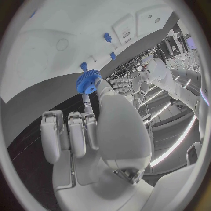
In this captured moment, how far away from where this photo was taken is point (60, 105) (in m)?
0.60

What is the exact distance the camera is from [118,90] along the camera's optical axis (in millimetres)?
295

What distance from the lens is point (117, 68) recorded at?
52.5cm

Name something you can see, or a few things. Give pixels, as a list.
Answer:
- gear (88, 83)
- board (43, 49)

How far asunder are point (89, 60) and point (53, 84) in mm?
136

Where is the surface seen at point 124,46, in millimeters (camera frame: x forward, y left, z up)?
(193, -88, 198)

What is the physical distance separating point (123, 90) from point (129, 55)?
9.34 inches

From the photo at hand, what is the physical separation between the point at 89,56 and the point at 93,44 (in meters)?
0.04

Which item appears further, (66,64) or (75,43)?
(66,64)

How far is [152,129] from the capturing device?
8.491 feet

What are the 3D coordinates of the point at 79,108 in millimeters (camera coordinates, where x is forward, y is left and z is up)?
(794, 343, -31)

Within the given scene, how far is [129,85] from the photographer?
0.905 ft

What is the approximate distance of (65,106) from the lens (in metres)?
0.66

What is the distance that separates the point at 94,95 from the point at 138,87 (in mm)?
790

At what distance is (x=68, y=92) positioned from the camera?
31.4cm

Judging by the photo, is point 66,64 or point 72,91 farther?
point 72,91

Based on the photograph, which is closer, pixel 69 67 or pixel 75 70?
pixel 69 67

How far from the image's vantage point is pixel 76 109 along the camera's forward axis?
76.7 cm
